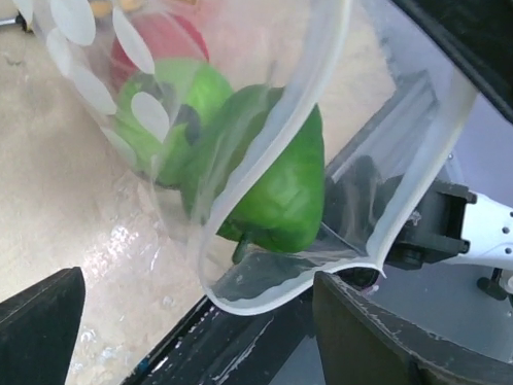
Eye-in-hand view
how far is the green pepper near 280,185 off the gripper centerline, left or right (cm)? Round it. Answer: 4 cm right
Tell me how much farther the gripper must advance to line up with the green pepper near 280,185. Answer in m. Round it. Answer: About 0.06 m
